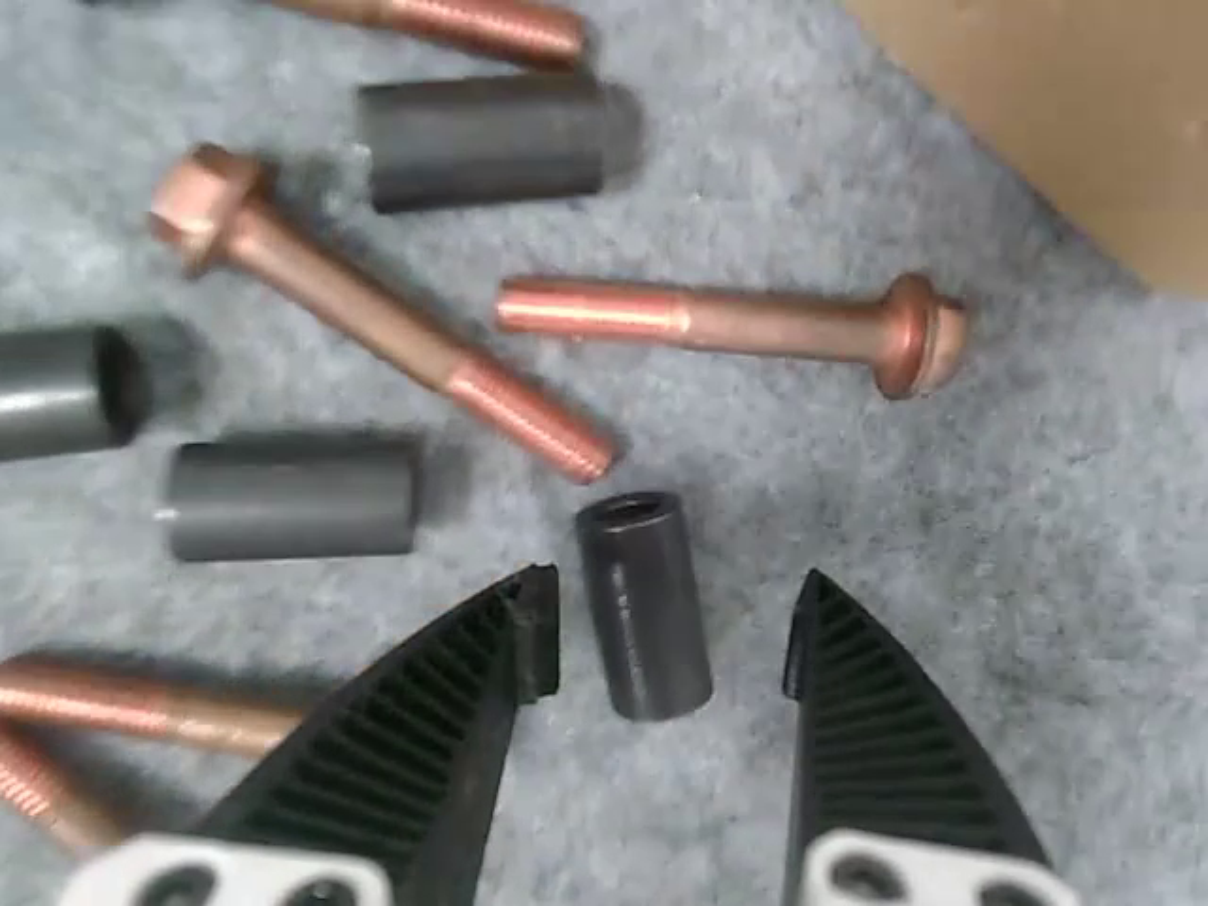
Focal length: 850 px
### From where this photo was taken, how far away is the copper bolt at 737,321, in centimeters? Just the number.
13.7

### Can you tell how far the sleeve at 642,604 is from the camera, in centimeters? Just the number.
13.4

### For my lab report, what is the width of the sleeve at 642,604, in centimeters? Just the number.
1.8

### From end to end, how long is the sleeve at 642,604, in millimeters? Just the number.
37

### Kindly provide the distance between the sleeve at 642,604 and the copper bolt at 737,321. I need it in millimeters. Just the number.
48

